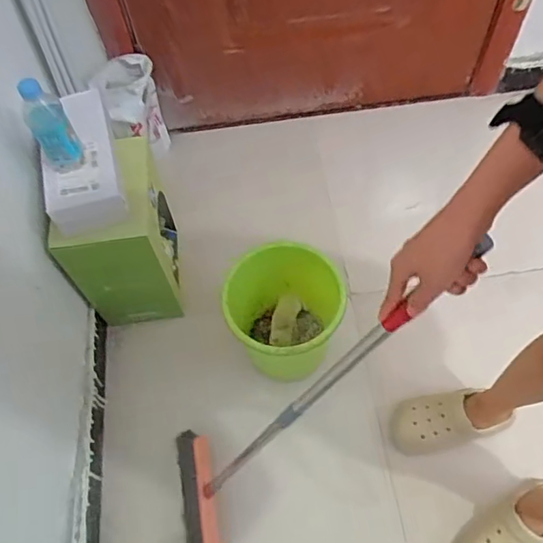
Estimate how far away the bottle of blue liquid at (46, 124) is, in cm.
87.5
